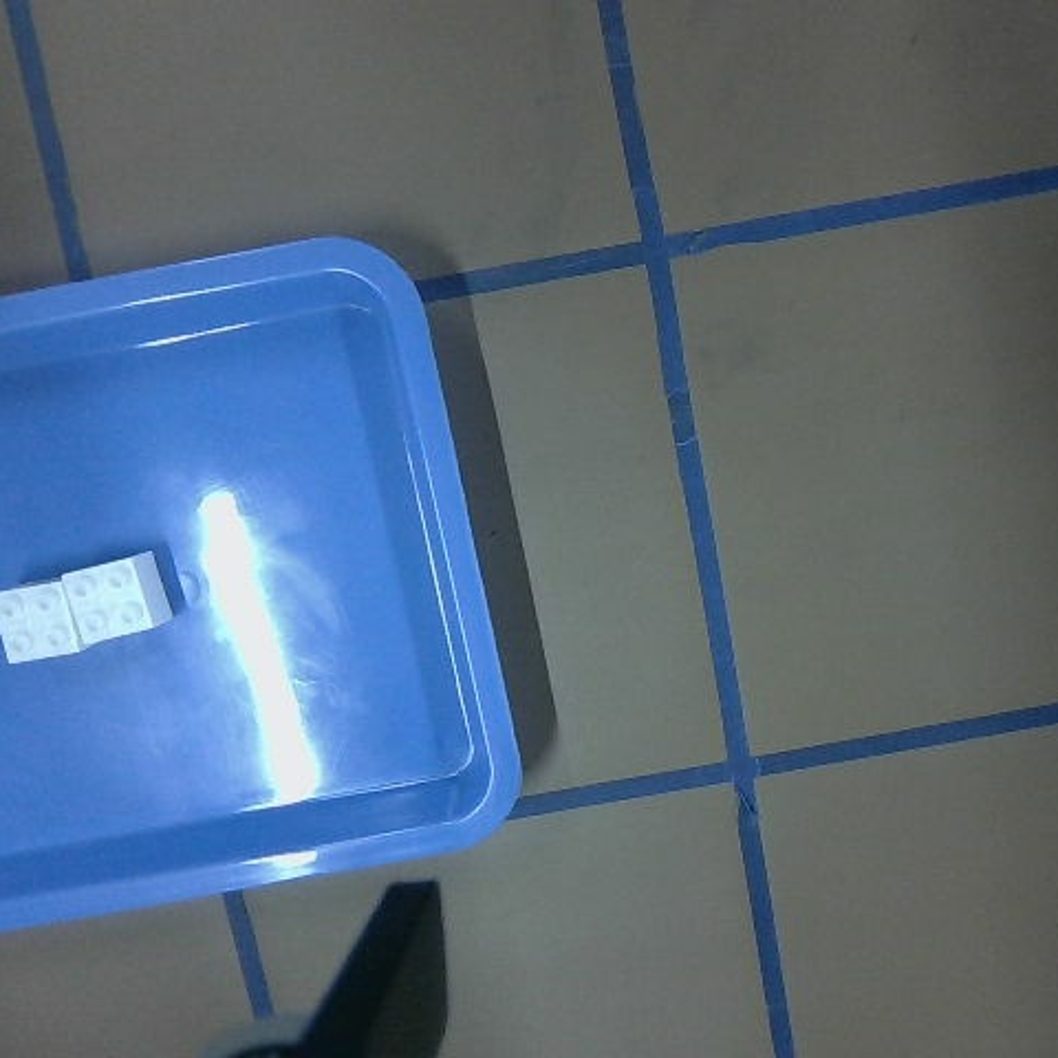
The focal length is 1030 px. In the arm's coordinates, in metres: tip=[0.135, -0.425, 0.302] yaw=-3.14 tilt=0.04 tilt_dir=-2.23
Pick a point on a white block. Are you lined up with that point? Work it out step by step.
White block: pixel (117, 596)
Where the gripper would land: (686, 601)
Offset right in the image ≈ -0.245 m
Offset up in the image ≈ 0.011 m
Image right, in the arm's axes = (cos(yaw), sin(yaw)) = (cos(-3.14), sin(-3.14)) = (-1.000, -0.002)
Image up, in the arm's axes = (-sin(yaw), cos(yaw)) = (0.002, -1.000)
Move = offset right × image right + offset up × image up = -0.245 × (-1.000, -0.002) + 0.011 × (0.002, -1.000) = (0.245, -0.011) m
New position = tip + move = (0.135, -0.425) + (0.245, -0.011) = (0.380, -0.436) m
Distance to move = √(0.245² + (-0.011)²) = 0.245 m
Lined up (within 0.02 m)? 0.245 ≥ 0.02, so no
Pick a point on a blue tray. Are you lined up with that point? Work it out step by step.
Blue tray: pixel (230, 417)
Where the gripper would land: (686, 601)
Offset right in the image ≈ -0.198 m
Offset up in the image ≈ 0.087 m
Image right, in the arm's axes = (cos(yaw), sin(yaw)) = (cos(-3.14), sin(-3.14)) = (-1.000, -0.002)
Image up, in the arm's axes = (-sin(yaw), cos(yaw)) = (0.002, -1.000)
Move = offset right × image right + offset up × image up = -0.198 × (-1.000, -0.002) + 0.087 × (0.002, -1.000) = (0.198, -0.087) m
New position = tip + move = (0.135, -0.425) + (0.198, -0.087) = (0.333, -0.512) m
Distance to move = √(0.198² + (-0.087)²) = 0.216 m
Lined up (within 0.02 m)? 0.216 ≥ 0.02, so no
